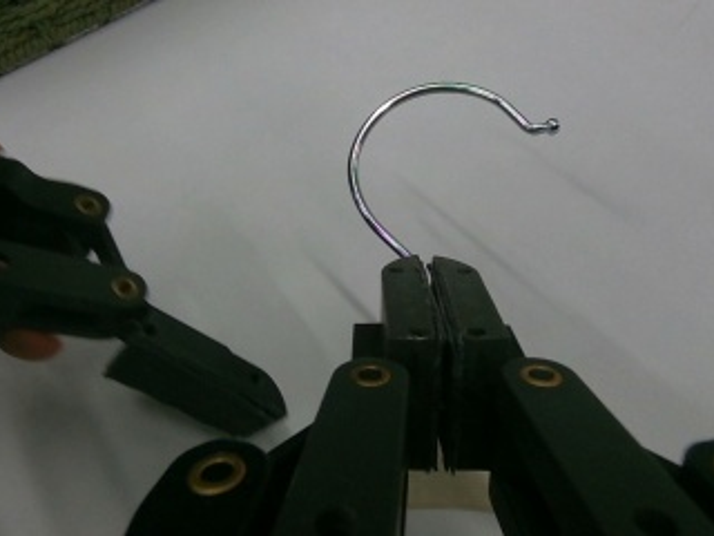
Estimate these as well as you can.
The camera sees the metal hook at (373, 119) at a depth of 18.8 cm.
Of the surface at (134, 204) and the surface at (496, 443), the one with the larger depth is the surface at (134, 204).
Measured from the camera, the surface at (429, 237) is 15.9 cm away.
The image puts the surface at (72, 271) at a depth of 10.7 cm.
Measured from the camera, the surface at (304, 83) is 20.3 cm away.
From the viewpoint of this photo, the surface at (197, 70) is 21.5 cm away.
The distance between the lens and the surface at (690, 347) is 13.0 cm.
